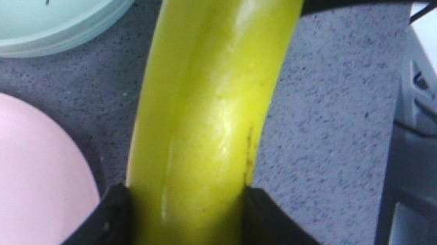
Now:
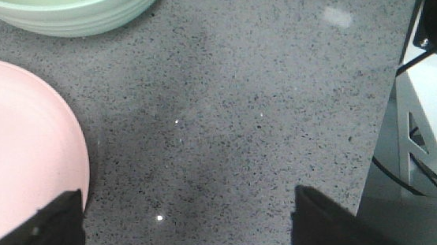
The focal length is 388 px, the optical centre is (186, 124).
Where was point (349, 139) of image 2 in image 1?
[366, 115]
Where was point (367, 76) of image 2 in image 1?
[377, 44]
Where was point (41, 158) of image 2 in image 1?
[43, 187]
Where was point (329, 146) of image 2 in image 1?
[345, 126]
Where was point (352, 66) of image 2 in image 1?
[360, 35]
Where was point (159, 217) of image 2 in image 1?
hidden
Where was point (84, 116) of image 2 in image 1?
[80, 132]
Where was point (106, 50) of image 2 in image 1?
[90, 54]
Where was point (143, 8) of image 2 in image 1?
[127, 7]
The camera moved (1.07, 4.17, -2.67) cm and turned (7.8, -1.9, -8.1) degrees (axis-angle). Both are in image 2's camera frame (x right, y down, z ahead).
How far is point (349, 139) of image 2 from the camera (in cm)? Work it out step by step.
In image 1: (366, 115)
Lens distortion: small
With the camera's turn undone = (366, 115) rotated by (-7.8, 1.9, 8.1) degrees = (380, 195)
Shift in y = 195 − 139 = 56 px
Pixels from centre = 195 − 124 = 71 px
Depth = (focal length × move down − pixels from centre × move ahead) ÷ shift = (388 × 4.17 − 71 × (-2.67)) ÷ 56 = (1617.96 − (-189.57)) ÷ 56 = 1807.53 ÷ 56 = 32.3 cm
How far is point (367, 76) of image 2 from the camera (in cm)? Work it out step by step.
In image 1: (377, 44)
Lens distortion: small
With the camera's turn undone = (377, 44) rotated by (-7.8, 1.9, 8.1) degrees = (396, 125)
Shift in y = 125 − 76 = 49 px
Pixels from centre = 125 − 124 = 1 px
Depth = (focal length × move down − pixels from centre × move ahead) ÷ shift = (388 × 4.17 − 1 × (-2.67)) ÷ 49 = (1617.96 − (-2.67)) ÷ 49 = 1620.63 ÷ 49 = 33.1 cm
